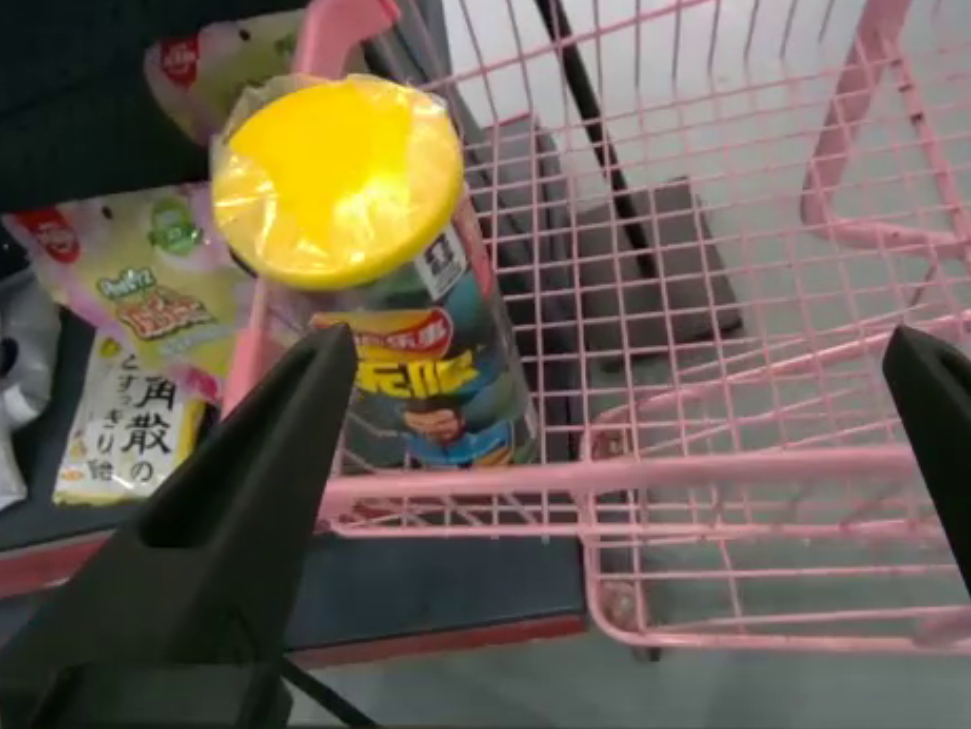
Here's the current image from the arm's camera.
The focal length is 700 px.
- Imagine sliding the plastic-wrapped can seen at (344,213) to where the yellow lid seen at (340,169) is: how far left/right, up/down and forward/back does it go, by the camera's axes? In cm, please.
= left by 0.3 / up by 1.3 / forward by 0.5
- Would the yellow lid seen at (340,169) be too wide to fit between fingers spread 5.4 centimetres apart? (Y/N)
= Y
